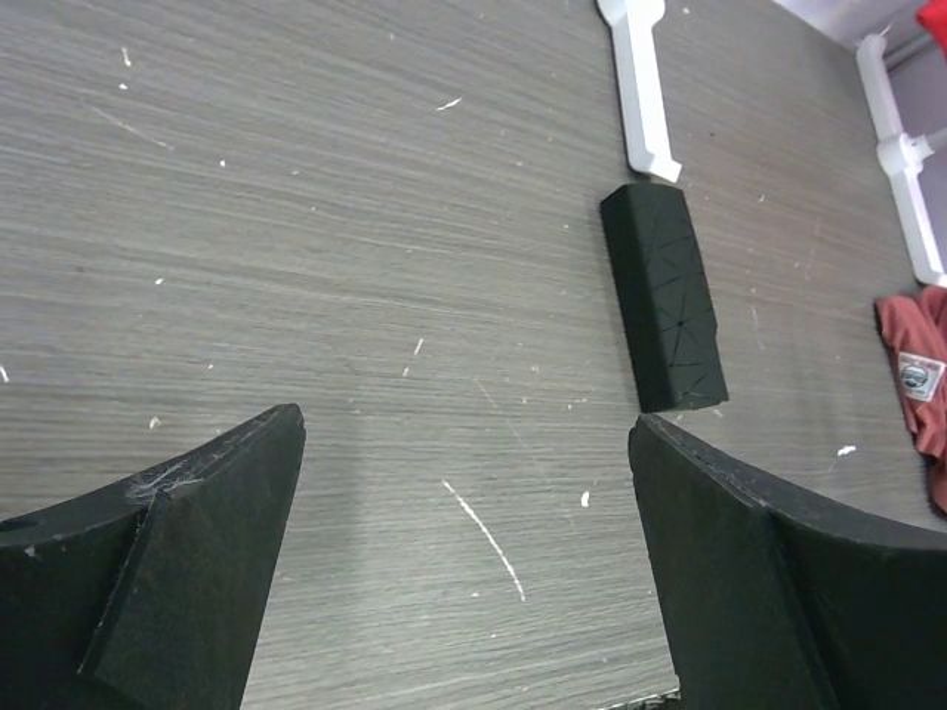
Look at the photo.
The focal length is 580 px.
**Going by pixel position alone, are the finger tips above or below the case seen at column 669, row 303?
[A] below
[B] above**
A

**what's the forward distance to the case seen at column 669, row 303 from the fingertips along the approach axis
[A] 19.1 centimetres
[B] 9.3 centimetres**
A

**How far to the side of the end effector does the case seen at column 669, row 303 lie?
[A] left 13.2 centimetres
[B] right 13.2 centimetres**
B

